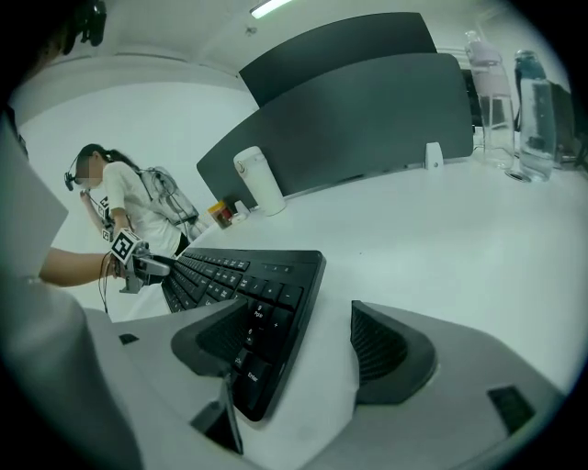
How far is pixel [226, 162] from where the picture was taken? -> In this image, the depth of pixel [226, 162] is roughly 385 mm.
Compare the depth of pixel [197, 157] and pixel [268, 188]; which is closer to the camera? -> Out of pixel [197, 157] and pixel [268, 188], closest to the camera is pixel [268, 188].
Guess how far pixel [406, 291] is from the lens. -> From the look of it, pixel [406, 291] is 94 mm from the camera.
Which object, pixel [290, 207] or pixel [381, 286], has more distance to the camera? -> Of pixel [290, 207] and pixel [381, 286], the one farther from the camera is pixel [290, 207].
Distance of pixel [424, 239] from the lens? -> Pixel [424, 239] sits 120 mm from the camera.
